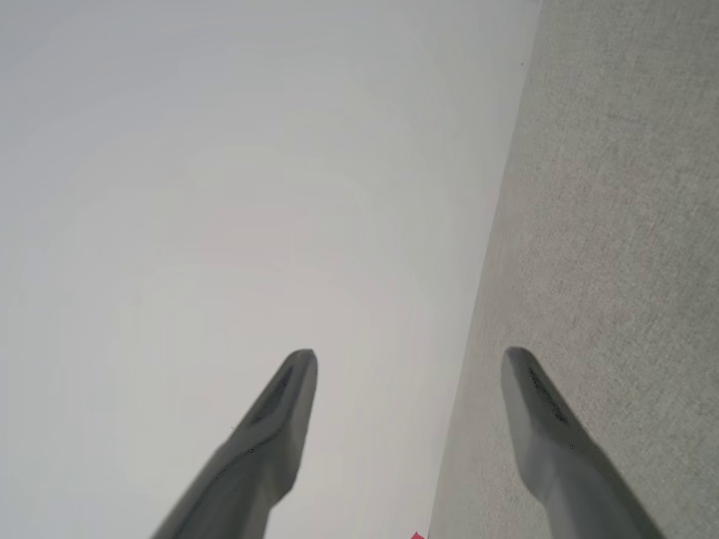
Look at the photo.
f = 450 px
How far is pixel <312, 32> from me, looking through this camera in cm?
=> 52.5 centimeters
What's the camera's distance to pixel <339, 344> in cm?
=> 68.1 centimeters
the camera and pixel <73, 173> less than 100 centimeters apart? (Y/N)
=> Y
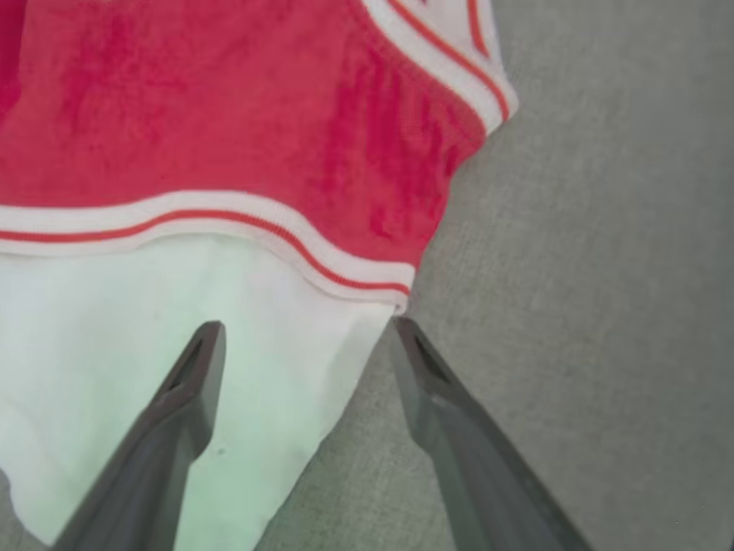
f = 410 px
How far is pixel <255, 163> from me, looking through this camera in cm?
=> 14.1 centimeters
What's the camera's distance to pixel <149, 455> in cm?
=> 6.3 centimeters
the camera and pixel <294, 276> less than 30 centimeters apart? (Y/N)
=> Y
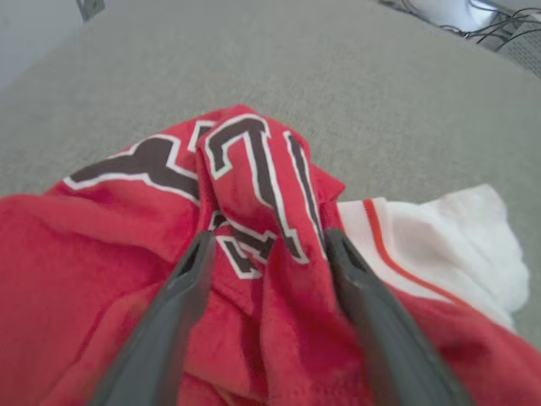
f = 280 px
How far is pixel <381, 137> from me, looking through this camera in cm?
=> 18.4 centimeters
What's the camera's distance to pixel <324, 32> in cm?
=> 24.2 centimeters
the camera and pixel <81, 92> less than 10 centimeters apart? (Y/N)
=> N
